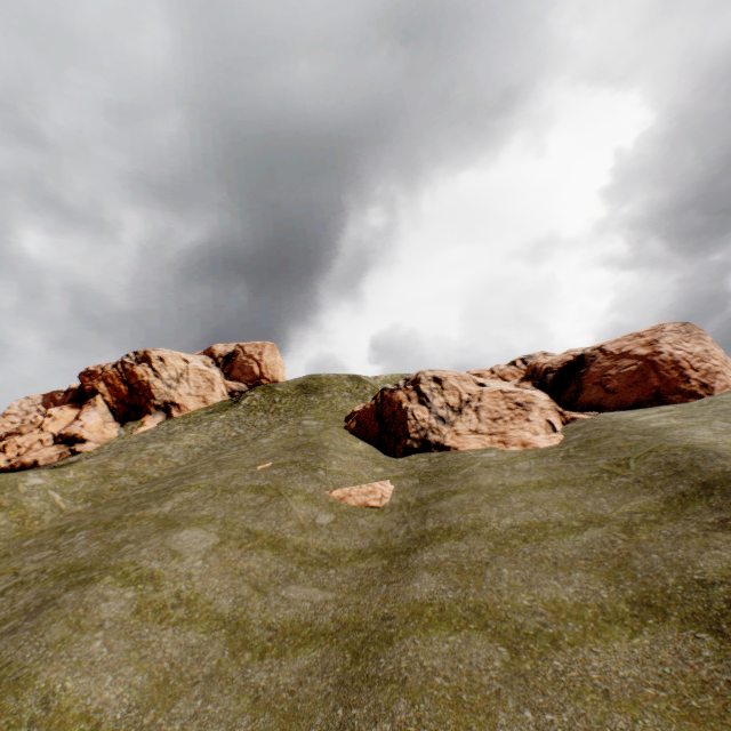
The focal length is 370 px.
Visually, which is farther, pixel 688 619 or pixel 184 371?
pixel 184 371

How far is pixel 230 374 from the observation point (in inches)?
2141

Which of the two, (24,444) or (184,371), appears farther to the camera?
(184,371)

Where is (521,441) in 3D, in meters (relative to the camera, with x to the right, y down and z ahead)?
(7.74, 3.77, 18.16)

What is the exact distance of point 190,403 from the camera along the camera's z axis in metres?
47.4

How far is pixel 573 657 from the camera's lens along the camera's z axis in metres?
5.94

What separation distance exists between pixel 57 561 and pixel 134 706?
872 cm

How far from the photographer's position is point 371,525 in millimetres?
13555

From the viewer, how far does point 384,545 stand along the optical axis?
38.0ft

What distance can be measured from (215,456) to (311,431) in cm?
731

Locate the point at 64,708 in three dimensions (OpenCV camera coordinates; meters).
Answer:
(-5.68, 6.48, 6.90)

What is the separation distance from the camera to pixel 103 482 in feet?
77.0

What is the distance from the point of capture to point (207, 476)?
2014 cm

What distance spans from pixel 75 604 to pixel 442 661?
958cm

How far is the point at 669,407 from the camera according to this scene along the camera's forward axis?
704 inches

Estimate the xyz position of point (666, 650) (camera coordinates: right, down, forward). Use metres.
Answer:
(4.64, 4.39, 5.63)

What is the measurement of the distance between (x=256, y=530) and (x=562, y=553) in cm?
1005

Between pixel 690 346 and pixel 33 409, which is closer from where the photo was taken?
pixel 690 346

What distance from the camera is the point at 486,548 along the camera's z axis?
951cm

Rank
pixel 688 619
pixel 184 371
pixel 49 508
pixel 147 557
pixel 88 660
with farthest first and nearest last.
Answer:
pixel 184 371
pixel 49 508
pixel 147 557
pixel 88 660
pixel 688 619

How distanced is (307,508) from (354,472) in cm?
463

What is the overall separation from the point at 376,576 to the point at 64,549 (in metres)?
12.4

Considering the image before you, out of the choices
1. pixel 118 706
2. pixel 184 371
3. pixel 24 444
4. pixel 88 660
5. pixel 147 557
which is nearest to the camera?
pixel 118 706
